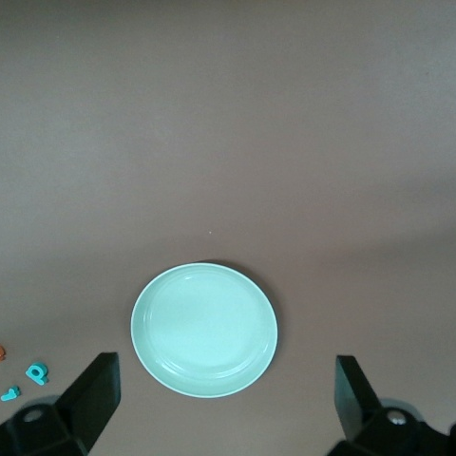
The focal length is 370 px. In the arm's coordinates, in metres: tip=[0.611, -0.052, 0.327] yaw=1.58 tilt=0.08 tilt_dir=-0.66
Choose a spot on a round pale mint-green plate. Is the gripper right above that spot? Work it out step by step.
Round pale mint-green plate: pixel (205, 328)
Going straight down, the gripper lands at: (256, 230)
Error right in the image: about -0.073 m
Error up in the image: about -0.138 m
Image right, in the arm's axes = (cos(yaw), sin(yaw)) = (cos(1.58), sin(1.58)) = (-0.009, 1.000)
Image up, in the arm's axes = (-sin(yaw), cos(yaw)) = (-1.000, -0.009)
Move = error right * image right + error up * image up = -0.073 * (-0.009, 1.000) + (-0.138) * (-1.000, -0.009) = (0.139, -0.072) m
New position = tip + move = (0.611, -0.052) + (0.139, -0.072) = (0.750, -0.124) m
Distance to move = sqrt(0.139^2 + (-0.072)^2) = 0.157 m
Lined up (within 0.02 m)? 0.157 >= 0.02, so no
